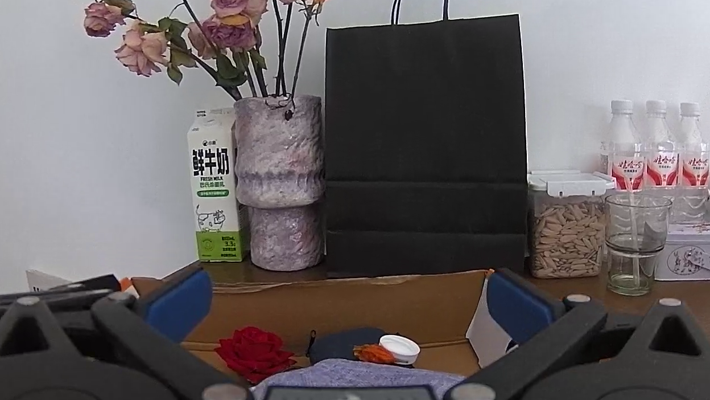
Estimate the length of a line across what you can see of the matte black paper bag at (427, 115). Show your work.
Actual size ≈ 24.7 cm
Endpoints: (325, 117), (524, 115)
Size in the image = √((524 − 325)² + (117 − 115)²) = 199 px
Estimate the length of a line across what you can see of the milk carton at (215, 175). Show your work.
Actual size ≈ 23.3 cm
Endpoints: (208, 110), (225, 260)
Size in the image = √((225 − 208)² + (260 − 110)²) = 151 px
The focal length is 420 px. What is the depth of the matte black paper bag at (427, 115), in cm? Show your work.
Distance from the camera = focal length × actual size ÷ size in the image = 420 × 24.7 ÷ 199 = 52.1 cm
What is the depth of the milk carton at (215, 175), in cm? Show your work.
Distance from the camera = focal length × actual size ÷ size in the image = 420 × 23.3 ÷ 151 = 64.8 cm
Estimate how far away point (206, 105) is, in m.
0.708
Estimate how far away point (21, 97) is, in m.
0.880
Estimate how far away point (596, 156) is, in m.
0.544
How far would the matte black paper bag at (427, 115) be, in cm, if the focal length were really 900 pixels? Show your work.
Distance from the camera = focal length × actual size ÷ size in the image = 900 × 24.7 ÷ 199 = 111.7 cm
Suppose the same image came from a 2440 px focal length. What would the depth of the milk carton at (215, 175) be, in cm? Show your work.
Distance from the camera = focal length × actual size ÷ size in the image = 2440 × 23.3 ÷ 151 = 376.5 cm
